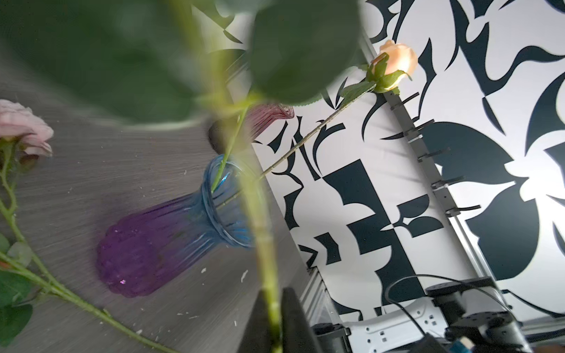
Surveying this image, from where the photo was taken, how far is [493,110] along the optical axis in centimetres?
60.2

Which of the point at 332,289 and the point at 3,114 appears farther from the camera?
the point at 332,289

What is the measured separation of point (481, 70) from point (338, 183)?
1.502 ft

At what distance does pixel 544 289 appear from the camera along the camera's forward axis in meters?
0.607

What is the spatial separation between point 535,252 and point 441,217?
0.211 m

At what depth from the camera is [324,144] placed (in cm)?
77.2

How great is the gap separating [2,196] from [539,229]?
101.5 centimetres

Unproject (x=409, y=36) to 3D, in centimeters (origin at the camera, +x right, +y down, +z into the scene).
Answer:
(35.5, -36.7, 65.0)

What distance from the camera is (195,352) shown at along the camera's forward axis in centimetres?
36.5

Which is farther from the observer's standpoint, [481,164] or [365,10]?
[365,10]

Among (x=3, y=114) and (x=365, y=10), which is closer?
(x=3, y=114)

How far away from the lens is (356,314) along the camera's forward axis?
79.7 cm

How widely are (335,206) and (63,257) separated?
67.1 centimetres

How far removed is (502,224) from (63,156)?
36.95 inches

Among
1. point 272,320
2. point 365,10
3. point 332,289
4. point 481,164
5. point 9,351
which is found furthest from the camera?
point 332,289

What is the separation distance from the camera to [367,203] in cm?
74.1

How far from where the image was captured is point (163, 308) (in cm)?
35.0

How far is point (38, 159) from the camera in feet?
0.949

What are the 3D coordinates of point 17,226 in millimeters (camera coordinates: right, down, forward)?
(-296, 52, 252)

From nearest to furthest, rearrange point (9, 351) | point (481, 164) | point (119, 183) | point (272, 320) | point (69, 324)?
point (272, 320) → point (9, 351) → point (69, 324) → point (119, 183) → point (481, 164)

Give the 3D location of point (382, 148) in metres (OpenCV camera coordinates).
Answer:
(0.300, -0.079, 0.708)

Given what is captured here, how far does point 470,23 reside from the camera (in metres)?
0.598

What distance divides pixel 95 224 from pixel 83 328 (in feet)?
0.386
